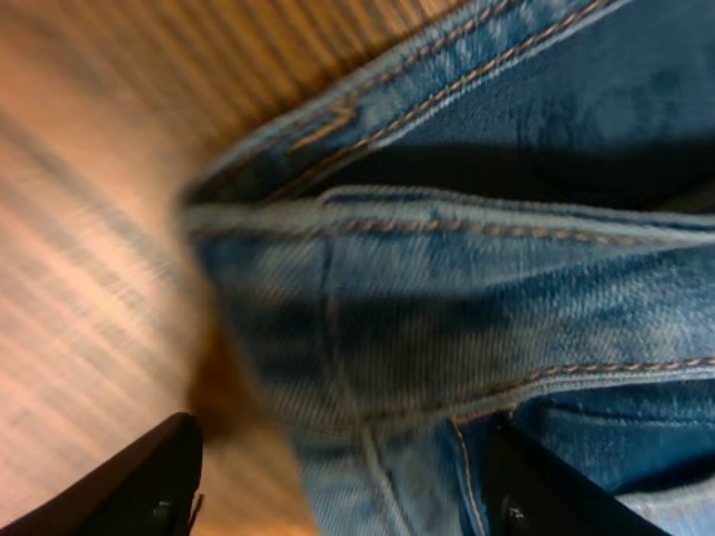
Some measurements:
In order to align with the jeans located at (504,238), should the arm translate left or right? right
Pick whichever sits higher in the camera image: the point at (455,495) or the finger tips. the finger tips
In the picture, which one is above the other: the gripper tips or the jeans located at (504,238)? the jeans located at (504,238)
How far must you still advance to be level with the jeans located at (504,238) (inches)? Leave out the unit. 0.2
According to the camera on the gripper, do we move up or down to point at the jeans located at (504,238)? up
